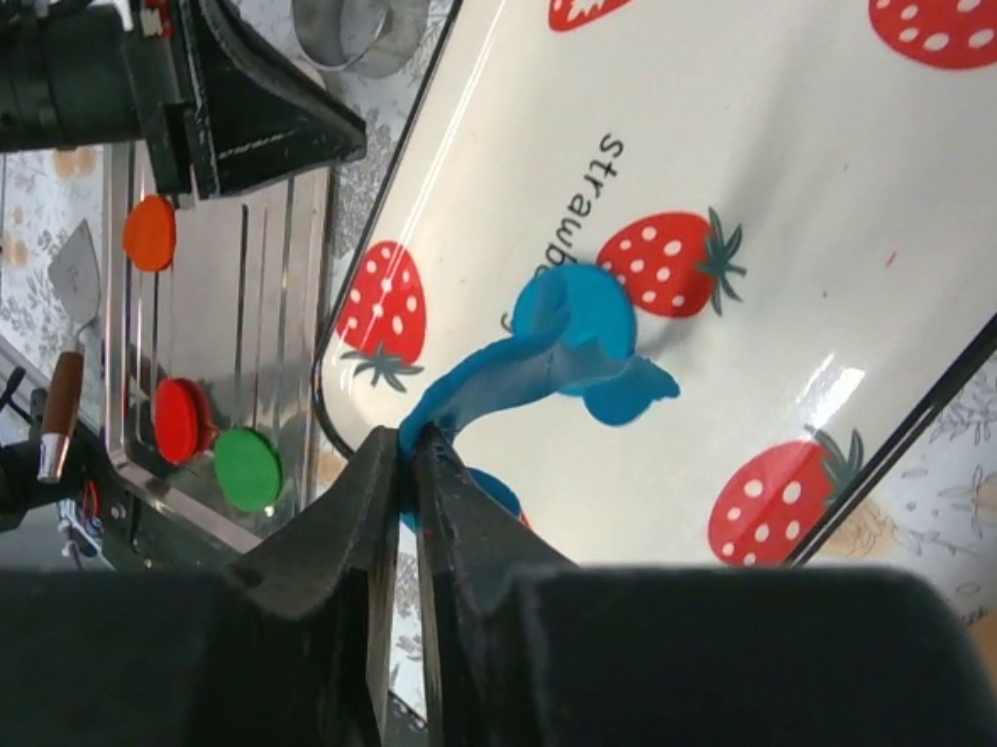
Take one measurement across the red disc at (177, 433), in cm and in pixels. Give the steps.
True size: about 6.7 cm
Edge pixels: (177, 380), (177, 463)
Apparent size = 463 - 380 = 83 px
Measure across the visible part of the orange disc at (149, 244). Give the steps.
True size: about 5.9 cm
Edge pixels: (149, 195), (149, 271)
Apparent size = 271 - 195 = 76 px
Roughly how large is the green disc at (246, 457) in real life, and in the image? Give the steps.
True size: about 6.0 cm
Edge pixels: (244, 429), (252, 510)
Apparent size = sqrt((252 - 244)^2 + (510 - 429)^2) = 81 px
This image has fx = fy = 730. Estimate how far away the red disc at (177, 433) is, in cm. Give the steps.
Depth = focal length * true size / apparent size = 730 * 6.7 / 83 = 58.9 cm
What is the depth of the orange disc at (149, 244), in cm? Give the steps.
Depth = focal length * true size / apparent size = 730 * 5.9 / 76 = 56.7 cm
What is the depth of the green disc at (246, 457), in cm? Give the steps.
Depth = focal length * true size / apparent size = 730 * 6.0 / 81 = 54.1 cm
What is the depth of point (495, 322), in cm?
38.3
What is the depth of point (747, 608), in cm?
3.2
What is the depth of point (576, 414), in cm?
35.5
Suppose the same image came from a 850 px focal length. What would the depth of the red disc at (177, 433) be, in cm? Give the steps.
Depth = focal length * true size / apparent size = 850 * 6.7 / 83 = 68.6 cm
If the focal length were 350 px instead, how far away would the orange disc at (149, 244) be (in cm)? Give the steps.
Depth = focal length * true size / apparent size = 350 * 5.9 / 76 = 27.2 cm
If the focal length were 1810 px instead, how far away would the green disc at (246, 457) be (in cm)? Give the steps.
Depth = focal length * true size / apparent size = 1810 * 6.0 / 81 = 134.1 cm
